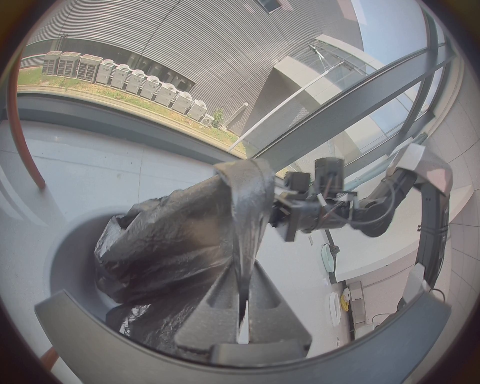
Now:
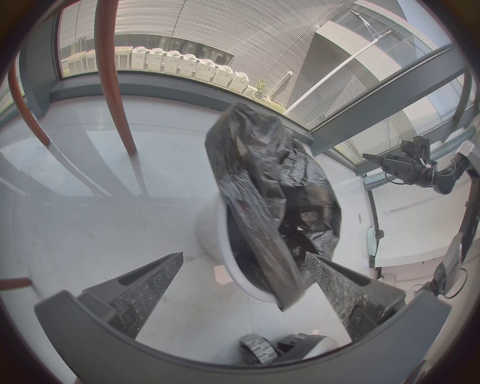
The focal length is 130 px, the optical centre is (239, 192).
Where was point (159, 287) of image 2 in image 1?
on the gripper
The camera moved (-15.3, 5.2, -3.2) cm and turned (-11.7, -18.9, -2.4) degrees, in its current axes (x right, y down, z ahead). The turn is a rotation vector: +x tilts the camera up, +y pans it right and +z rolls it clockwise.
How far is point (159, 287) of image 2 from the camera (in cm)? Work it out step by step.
Same point in image 1: it moves with the camera, so can't triangulate
Depth ~ 6.0 cm
